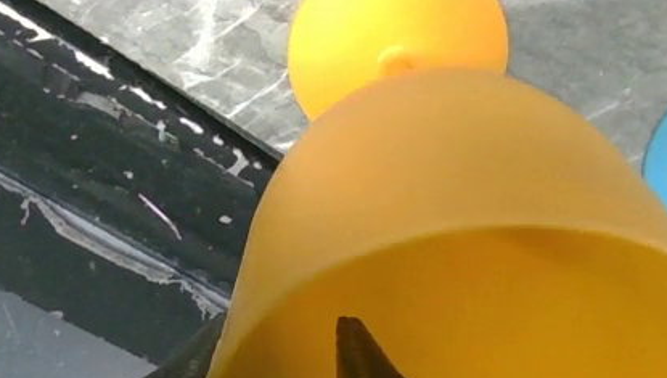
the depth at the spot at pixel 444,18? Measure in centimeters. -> Roughly 23.5 centimeters
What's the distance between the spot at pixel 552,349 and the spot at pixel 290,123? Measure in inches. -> Roughly 5.5 inches
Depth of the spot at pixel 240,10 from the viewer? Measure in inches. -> Roughly 9.4 inches
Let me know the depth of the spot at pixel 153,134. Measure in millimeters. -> Roughly 261 millimeters
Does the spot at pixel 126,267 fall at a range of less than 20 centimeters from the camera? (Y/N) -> N
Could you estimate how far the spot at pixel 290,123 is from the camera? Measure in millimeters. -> Roughly 258 millimeters
